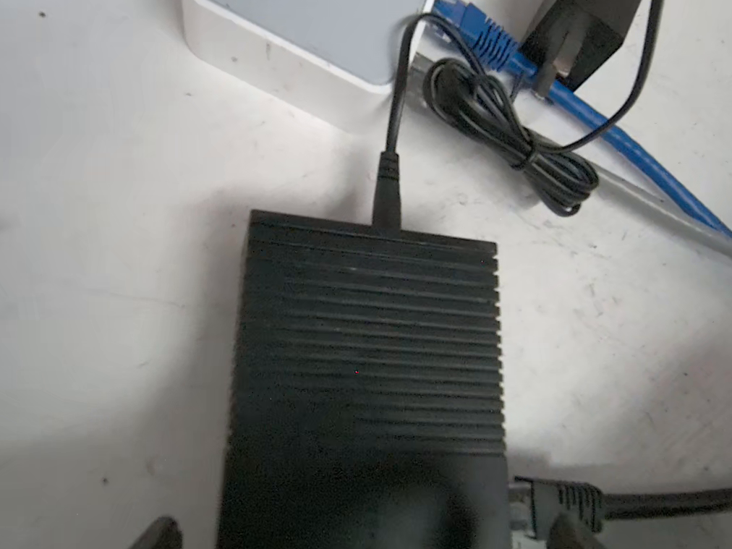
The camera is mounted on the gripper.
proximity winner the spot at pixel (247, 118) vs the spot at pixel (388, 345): The spot at pixel (388, 345)
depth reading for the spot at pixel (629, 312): 17.0 cm
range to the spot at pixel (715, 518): 15.9 cm
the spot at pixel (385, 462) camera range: 10.8 cm
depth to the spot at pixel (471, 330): 12.2 cm
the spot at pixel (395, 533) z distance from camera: 10.5 cm
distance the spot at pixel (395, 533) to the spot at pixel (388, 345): 3.7 cm
